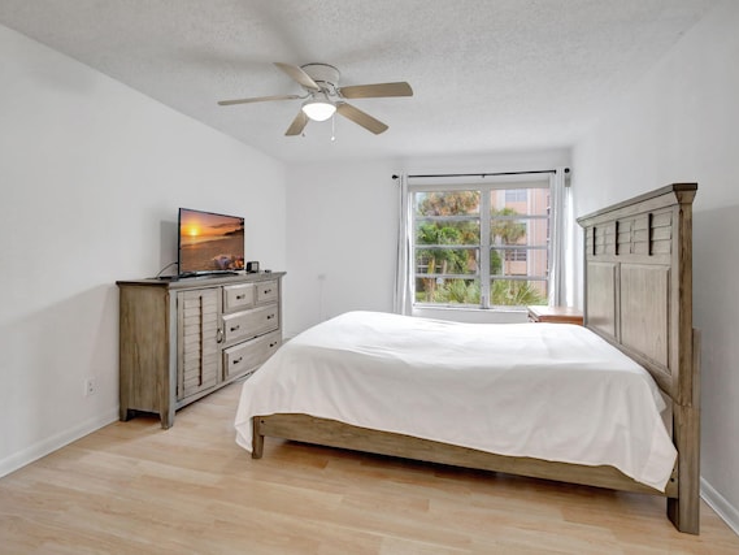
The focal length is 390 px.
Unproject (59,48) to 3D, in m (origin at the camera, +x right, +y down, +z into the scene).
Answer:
(-1.92, -1.42, 2.36)

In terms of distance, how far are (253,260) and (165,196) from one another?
1520 mm

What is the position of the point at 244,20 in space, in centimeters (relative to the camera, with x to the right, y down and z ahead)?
(-67, -137, 206)

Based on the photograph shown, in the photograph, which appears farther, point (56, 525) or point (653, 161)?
point (653, 161)

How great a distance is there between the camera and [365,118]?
278 centimetres

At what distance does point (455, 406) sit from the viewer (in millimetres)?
2016

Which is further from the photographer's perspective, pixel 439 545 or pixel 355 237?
pixel 355 237

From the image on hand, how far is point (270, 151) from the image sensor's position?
15.7 ft

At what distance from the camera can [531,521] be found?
1827 mm

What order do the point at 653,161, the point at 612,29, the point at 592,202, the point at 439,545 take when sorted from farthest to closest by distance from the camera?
the point at 592,202, the point at 653,161, the point at 612,29, the point at 439,545

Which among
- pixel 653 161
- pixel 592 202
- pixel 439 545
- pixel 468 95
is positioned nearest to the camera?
pixel 439 545

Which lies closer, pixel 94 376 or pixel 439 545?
pixel 439 545

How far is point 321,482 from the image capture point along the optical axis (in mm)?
2113

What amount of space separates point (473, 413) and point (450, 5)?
2.06 meters

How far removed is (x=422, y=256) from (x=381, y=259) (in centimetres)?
55

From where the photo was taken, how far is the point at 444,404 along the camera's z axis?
203 centimetres

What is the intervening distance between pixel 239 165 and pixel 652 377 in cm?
414

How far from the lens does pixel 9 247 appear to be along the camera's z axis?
7.07 ft

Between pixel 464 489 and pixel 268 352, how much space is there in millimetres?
2531

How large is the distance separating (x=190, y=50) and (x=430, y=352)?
2.36 m

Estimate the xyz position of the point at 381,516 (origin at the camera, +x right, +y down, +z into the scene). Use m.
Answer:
(0.05, 1.13, 1.85)

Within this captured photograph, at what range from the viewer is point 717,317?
1.96 metres

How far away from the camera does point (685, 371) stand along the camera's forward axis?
5.50 feet
